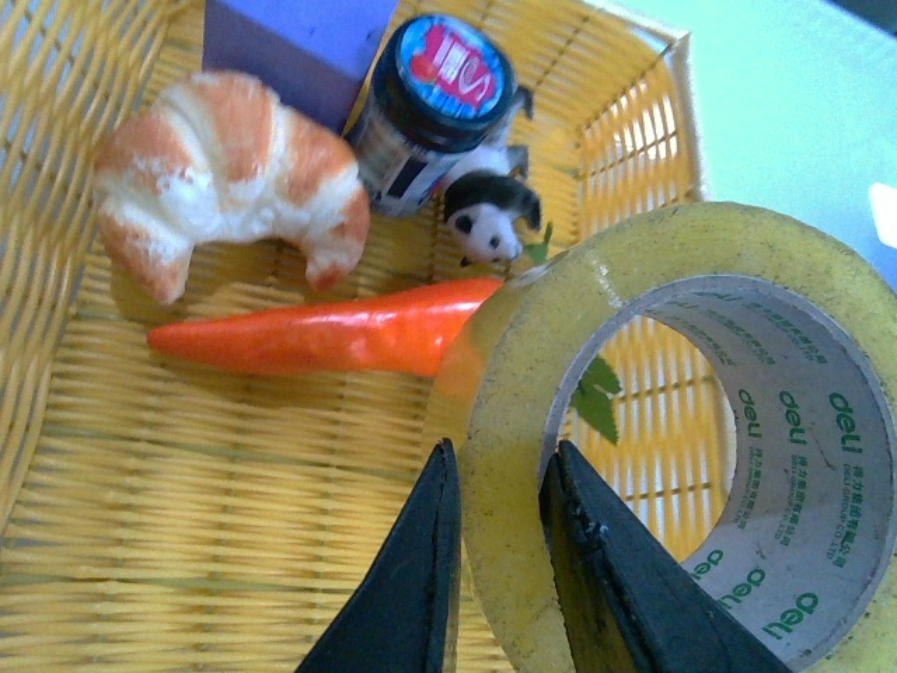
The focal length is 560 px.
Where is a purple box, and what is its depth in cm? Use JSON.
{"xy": [302, 42], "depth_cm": 19.5}
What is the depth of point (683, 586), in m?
0.06
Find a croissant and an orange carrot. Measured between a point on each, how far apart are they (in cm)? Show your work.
Croissant: pixel (231, 174), depth ~ 19.1 cm
Orange carrot: pixel (324, 338), depth ~ 20.0 cm
Difference across the image ~ 6.4 cm
Depth difference = 20.0 - 19.1 = 0.9 cm
Straight-line distance = sqrt(difference across the image**2 + depth difference**2) = sqrt(6.4**2 + 0.9**2) = 6.5 cm
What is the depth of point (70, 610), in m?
0.17
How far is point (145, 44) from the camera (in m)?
0.23
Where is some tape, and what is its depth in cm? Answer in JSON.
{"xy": [673, 449], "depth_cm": 23.6}
